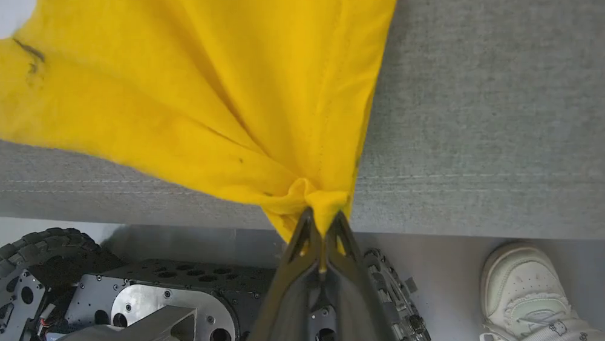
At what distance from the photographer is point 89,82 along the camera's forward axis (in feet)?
0.402

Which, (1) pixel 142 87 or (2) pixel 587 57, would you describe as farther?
(1) pixel 142 87

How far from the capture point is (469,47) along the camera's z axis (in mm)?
95

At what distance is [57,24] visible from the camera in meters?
0.117

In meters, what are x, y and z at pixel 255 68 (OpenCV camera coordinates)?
(-0.016, -0.034, 0.103)

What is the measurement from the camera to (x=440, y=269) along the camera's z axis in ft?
1.388

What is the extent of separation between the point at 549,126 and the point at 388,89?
0.057 m

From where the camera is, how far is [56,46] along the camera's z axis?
0.120m

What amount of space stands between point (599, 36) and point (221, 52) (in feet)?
0.396

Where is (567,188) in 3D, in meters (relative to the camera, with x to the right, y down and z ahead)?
(0.099, 0.007, 0.103)

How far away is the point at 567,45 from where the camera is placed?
0.282ft

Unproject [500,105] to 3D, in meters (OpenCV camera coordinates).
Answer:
(0.069, -0.023, 0.099)

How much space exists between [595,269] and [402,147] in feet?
1.498

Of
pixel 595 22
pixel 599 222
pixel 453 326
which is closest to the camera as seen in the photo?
pixel 595 22

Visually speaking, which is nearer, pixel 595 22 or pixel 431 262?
pixel 595 22

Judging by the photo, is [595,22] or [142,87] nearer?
[595,22]

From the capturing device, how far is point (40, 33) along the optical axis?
0.121 m

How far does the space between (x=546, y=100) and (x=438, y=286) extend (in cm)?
40.2

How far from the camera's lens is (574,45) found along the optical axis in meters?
0.085

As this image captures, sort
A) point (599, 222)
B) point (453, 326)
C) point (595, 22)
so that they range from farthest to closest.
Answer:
1. point (453, 326)
2. point (599, 222)
3. point (595, 22)

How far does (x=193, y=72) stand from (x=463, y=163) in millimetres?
106

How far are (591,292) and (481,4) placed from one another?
1.584ft

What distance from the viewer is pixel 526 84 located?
0.093 metres
